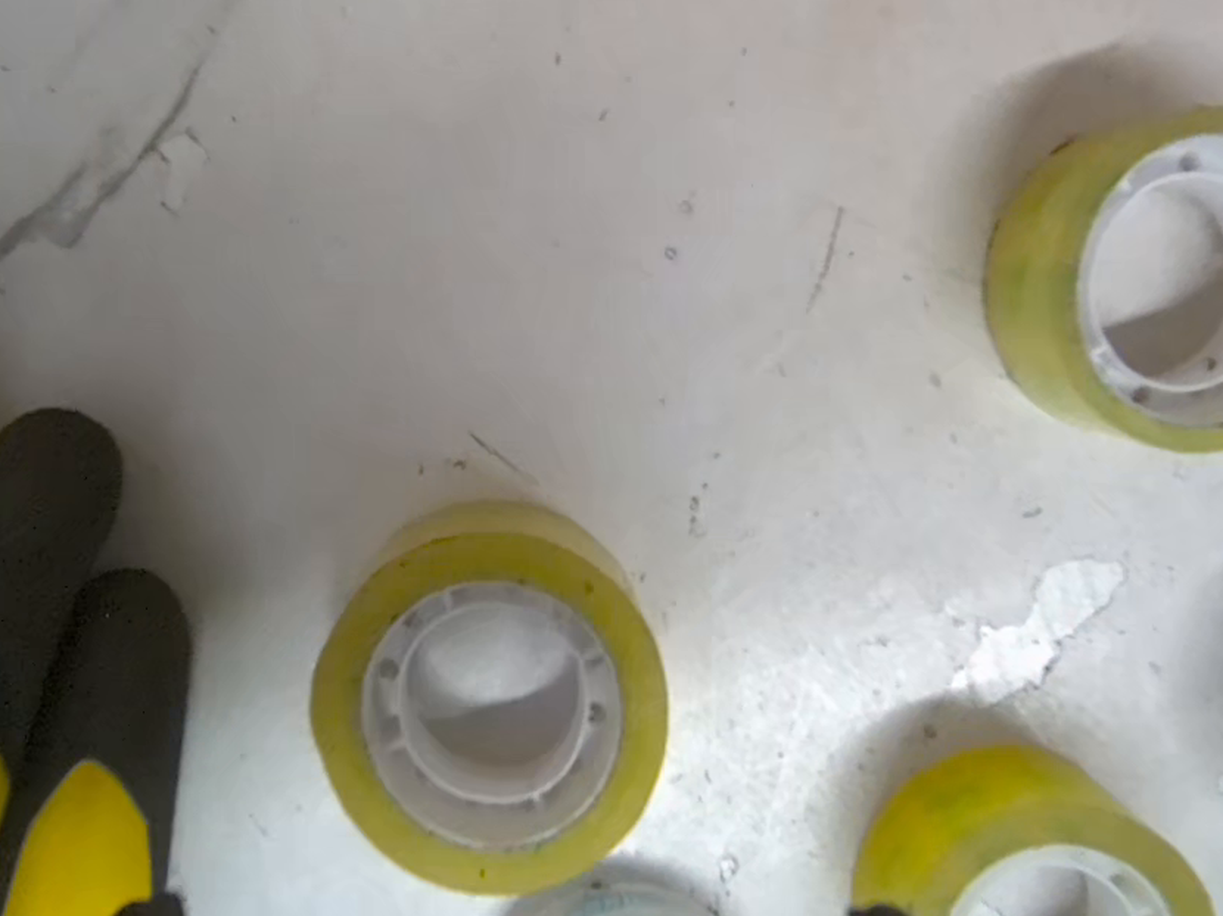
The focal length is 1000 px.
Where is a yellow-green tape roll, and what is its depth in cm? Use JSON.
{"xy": [492, 673], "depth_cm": 15.2}
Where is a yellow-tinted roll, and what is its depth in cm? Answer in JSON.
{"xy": [1004, 844], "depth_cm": 13.9}
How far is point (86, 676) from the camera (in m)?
0.13
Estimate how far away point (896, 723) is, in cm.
15.4
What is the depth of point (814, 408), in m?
0.15
